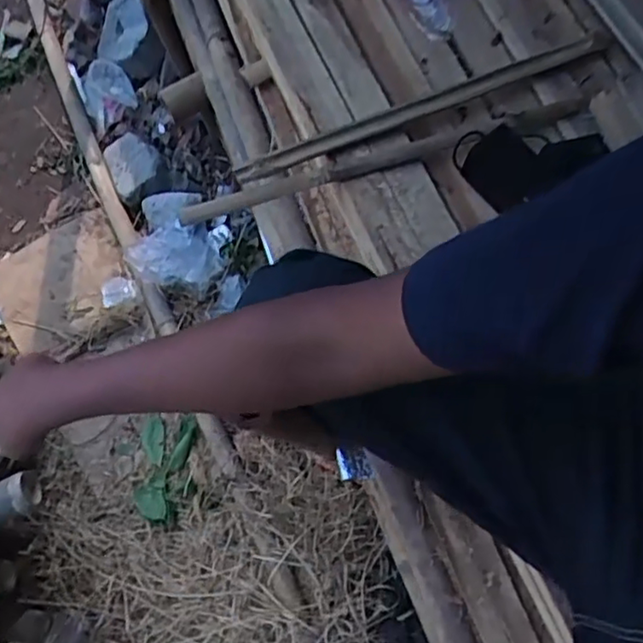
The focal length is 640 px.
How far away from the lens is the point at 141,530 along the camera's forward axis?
145.0cm

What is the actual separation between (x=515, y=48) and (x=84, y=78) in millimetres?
1494

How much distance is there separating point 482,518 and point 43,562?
1.21 m

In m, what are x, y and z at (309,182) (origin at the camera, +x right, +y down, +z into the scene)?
(-0.014, -0.164, 0.759)

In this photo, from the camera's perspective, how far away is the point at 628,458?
48.2cm

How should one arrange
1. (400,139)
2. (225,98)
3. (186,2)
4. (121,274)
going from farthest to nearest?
(121,274) → (186,2) → (225,98) → (400,139)

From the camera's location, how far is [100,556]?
4.692 ft

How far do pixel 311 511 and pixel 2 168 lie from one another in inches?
53.27

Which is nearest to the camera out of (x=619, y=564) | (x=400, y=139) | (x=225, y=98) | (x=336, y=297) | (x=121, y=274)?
(x=336, y=297)

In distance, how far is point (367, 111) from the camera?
2.569 feet

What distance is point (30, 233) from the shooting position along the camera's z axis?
1778mm

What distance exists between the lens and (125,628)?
4.488ft

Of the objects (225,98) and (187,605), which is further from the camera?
(187,605)

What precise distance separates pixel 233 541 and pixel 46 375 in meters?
0.99

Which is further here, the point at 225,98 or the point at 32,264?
the point at 32,264

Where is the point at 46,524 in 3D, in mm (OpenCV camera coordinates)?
(-622, 460, 1450)

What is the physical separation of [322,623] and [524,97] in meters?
1.07

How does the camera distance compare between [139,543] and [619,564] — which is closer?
[619,564]

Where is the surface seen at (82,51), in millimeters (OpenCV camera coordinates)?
(-734, -828, 1968)

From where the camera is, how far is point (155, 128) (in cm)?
182.3

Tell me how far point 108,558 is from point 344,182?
3.568 feet

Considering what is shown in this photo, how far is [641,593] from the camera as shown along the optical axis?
1.597ft

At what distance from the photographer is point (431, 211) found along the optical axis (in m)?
0.76
